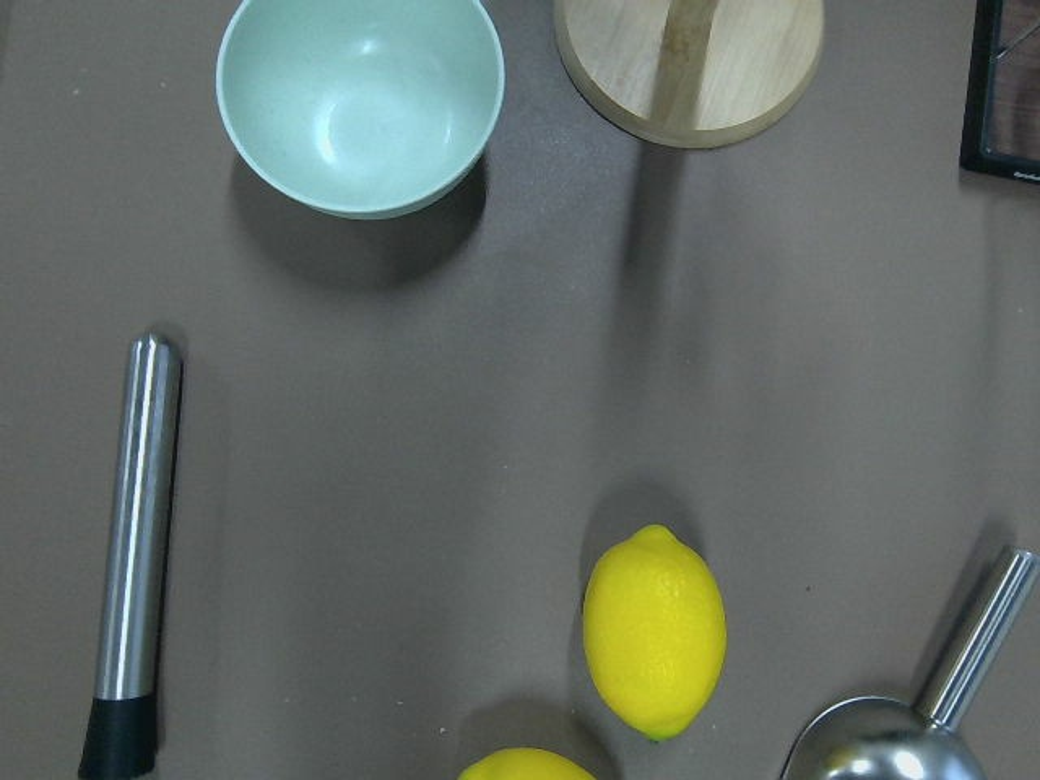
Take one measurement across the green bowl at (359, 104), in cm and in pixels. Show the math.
True span ≈ 12.8 cm
Edge pixels: (220, 108), (499, 108)
Span in the image = 499 − 220 = 279 px
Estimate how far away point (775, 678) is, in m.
0.38
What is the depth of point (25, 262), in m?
0.39
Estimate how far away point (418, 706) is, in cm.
36.8
